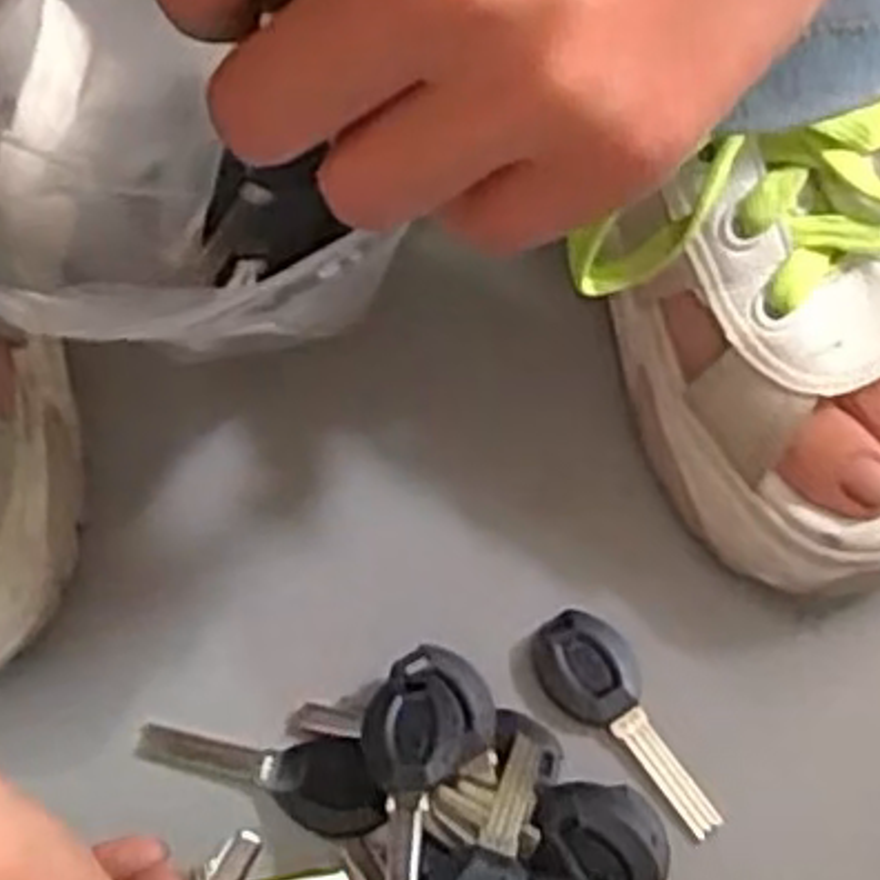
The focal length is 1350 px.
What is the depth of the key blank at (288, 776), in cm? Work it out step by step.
Edges: (139, 757), (370, 774)
Actual size ≈ 6.4 cm
Size in pixels = √((370 − 139)² + (774 − 757)²) = 232 px
Distance = focal length × actual size ÷ size in pixels = 1350 × 6.4 ÷ 232 = 37.2 cm
